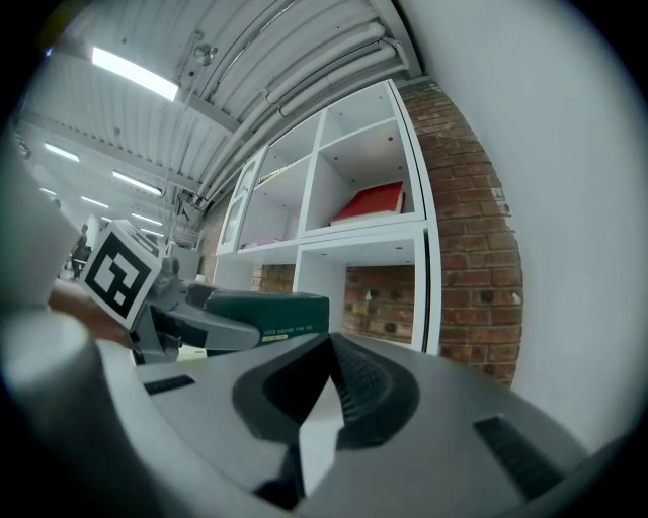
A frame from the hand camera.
Work out whether point column 331, row 216 or point column 287, row 270 is the more distant one. Point column 287, row 270
What is the depth value of point column 320, row 324? About 0.202 m
How much depth separates point column 246, row 304 from point column 243, row 253? About 0.450 m
what is distance of point column 257, row 279 to the camera About 1.043 m
